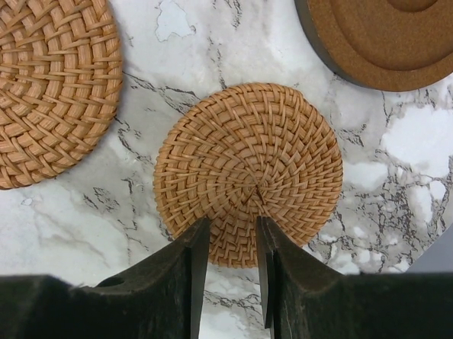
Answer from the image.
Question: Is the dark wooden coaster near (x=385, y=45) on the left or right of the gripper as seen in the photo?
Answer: My answer: right.

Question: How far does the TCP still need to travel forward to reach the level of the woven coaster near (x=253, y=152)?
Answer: About 2.0 cm along the axis.

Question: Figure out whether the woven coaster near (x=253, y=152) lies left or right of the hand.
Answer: Easy: right.

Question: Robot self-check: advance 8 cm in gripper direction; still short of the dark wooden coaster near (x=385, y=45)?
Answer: No

